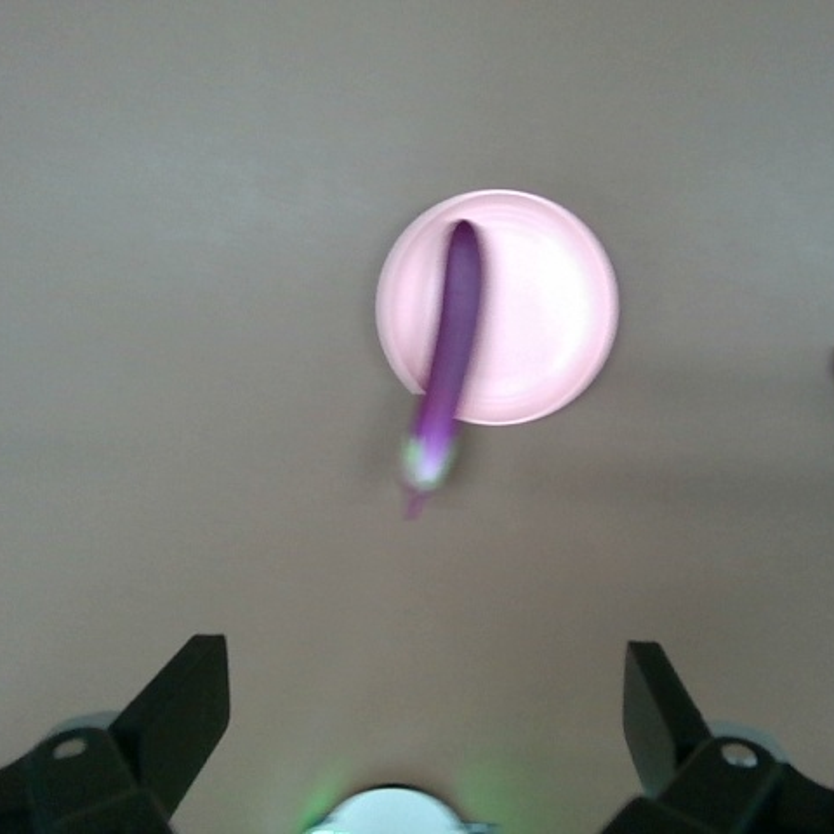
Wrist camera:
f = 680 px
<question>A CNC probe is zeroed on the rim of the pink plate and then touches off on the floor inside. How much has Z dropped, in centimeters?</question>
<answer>1.9 cm</answer>
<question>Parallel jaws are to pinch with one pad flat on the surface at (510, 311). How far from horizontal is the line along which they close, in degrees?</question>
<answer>89 degrees</answer>
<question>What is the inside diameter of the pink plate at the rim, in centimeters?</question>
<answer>18.8 cm</answer>
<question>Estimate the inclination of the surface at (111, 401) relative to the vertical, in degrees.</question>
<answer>90 degrees</answer>
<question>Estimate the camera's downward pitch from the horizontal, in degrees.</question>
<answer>77 degrees</answer>
